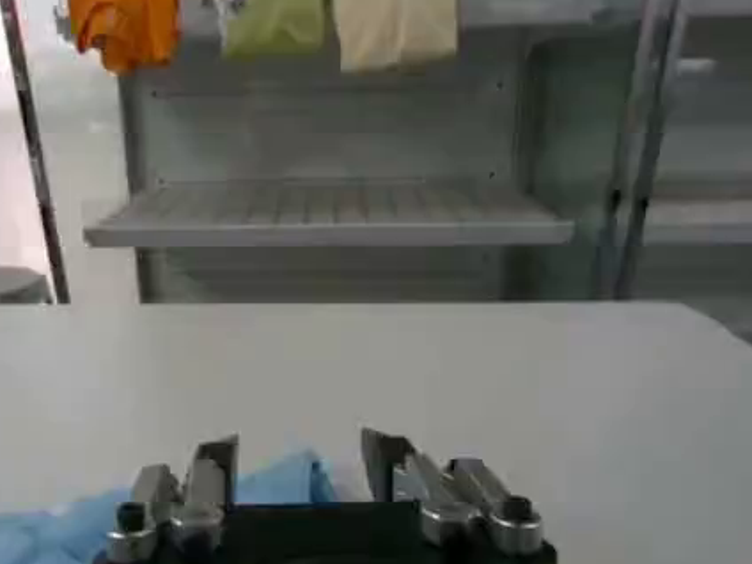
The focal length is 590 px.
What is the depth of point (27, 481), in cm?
33.7
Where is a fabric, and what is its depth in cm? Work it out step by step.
Pixel: (396, 25)
Opposite edges: (337, 31), (456, 31)
Size in the image = 456 - 337 = 119 px
True size: about 18.9 cm
Depth = focal length * true size / size in the image = 590 * 18.9 / 119 = 93.7 cm
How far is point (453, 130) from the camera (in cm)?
132.9
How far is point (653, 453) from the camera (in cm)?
34.1
